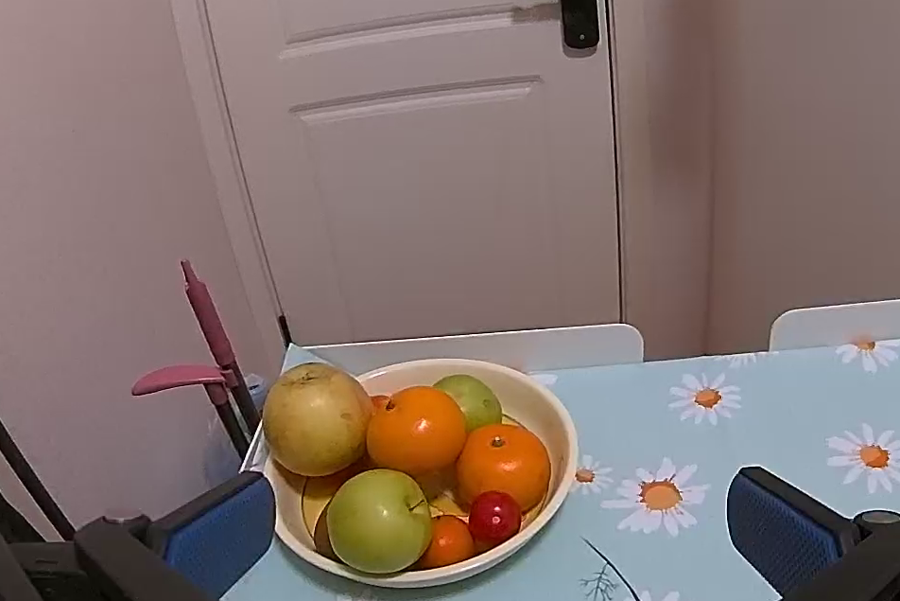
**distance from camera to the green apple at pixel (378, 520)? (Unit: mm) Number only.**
337

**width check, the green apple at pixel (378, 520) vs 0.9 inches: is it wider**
Yep.

